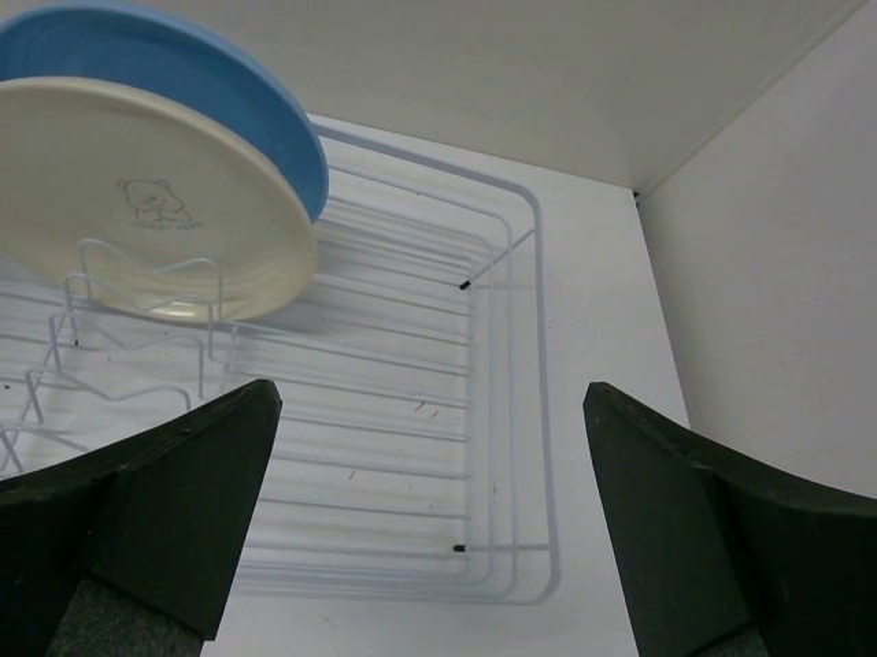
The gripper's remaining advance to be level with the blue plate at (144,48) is 0.210 m.
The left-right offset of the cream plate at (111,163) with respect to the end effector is 0.177 m left.
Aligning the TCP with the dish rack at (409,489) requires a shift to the left.
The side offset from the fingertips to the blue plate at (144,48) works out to 0.157 m left.
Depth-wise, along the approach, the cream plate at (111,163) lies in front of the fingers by 0.167 m.
